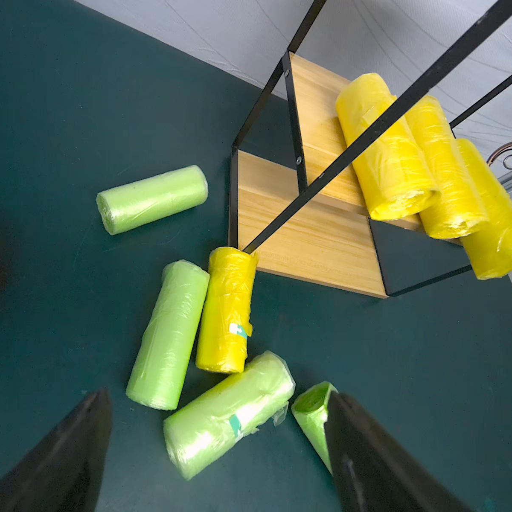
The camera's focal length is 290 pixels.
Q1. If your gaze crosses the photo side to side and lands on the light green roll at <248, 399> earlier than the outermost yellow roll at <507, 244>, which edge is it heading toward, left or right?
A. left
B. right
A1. B

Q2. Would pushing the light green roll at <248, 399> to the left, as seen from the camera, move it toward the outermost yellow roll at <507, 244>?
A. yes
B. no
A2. B

